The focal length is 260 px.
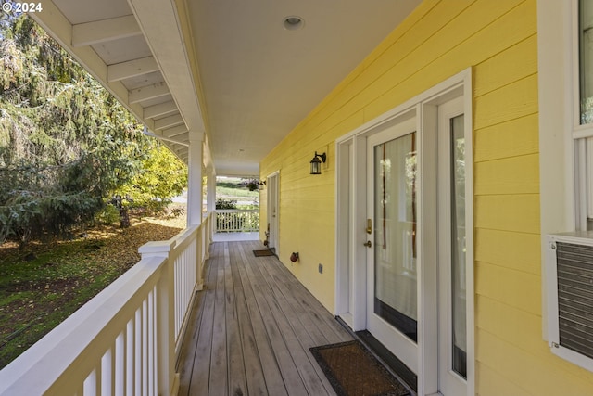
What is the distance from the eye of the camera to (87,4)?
4.99 ft

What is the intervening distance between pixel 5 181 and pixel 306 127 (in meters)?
5.51

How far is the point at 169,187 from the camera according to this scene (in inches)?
351

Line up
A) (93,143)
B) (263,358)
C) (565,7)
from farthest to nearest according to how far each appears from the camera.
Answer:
(93,143) → (263,358) → (565,7)

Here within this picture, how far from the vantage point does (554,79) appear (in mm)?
993

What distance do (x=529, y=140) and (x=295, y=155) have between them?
3.73 metres

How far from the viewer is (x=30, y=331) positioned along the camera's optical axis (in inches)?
122

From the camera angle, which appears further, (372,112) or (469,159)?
(372,112)

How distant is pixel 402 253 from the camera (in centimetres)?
217

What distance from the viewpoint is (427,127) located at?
1739mm

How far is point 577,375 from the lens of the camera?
95 centimetres

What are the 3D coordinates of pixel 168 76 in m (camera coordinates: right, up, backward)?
(-1.03, 0.98, -2.09)

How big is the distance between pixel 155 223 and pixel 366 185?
11.1 meters

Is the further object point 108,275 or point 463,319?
point 108,275

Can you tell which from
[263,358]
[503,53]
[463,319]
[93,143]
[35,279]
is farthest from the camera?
[93,143]

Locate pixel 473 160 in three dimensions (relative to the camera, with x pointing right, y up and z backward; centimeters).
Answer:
(93, 19, -136)

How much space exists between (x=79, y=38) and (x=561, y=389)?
3.04m

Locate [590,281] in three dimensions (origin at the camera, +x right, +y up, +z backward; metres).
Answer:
(0.91, -0.26, -0.81)

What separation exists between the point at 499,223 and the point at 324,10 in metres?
1.63

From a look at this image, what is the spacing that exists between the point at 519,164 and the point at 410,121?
0.99 meters

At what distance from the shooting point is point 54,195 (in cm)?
521

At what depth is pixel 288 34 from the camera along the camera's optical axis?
197cm

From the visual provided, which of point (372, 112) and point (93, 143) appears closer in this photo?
point (372, 112)
